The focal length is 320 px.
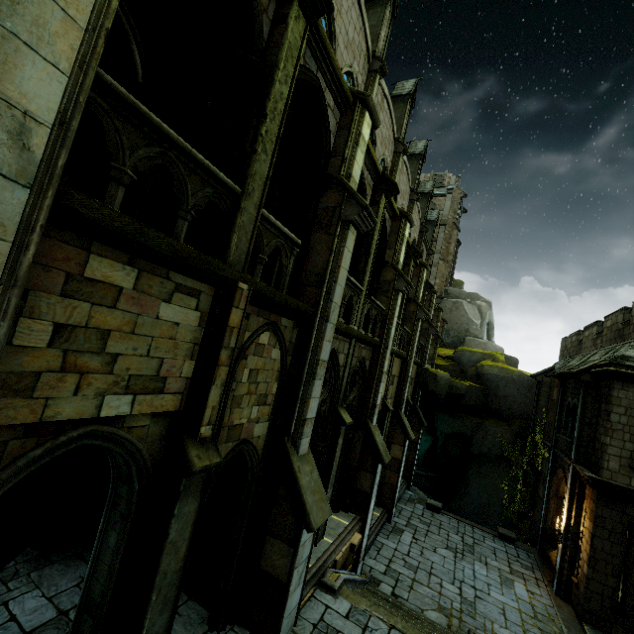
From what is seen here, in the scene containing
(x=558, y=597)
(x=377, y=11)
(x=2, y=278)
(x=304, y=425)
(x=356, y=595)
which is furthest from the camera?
(x=377, y=11)

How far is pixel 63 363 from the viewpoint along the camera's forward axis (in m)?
3.15

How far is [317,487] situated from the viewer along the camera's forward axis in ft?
22.9

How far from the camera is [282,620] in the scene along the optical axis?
20.2 feet

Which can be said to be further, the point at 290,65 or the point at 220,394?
the point at 290,65

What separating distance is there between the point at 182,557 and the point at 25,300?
405 centimetres

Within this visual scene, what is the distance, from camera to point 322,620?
7125 millimetres

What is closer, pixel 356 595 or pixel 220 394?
pixel 220 394

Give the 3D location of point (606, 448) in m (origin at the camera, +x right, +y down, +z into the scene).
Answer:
(11.27, 5.10, 12.33)

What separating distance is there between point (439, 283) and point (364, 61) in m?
28.2

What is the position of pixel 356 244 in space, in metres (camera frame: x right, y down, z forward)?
(1.28, -2.38, 10.38)

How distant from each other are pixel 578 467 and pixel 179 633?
15.6 m

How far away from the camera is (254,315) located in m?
5.71

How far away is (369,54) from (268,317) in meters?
15.8

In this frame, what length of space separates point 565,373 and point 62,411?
21.7 m

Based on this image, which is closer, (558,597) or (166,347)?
(166,347)

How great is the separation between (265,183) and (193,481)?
473 centimetres

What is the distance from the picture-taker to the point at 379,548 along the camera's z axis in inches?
557

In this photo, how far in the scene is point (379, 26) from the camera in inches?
605

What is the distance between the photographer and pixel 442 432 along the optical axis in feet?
89.4

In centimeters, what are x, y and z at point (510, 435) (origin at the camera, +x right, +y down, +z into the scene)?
(1426, 872, 2334)

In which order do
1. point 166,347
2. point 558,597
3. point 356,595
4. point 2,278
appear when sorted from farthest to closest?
point 558,597, point 356,595, point 166,347, point 2,278

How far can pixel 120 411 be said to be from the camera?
3746mm
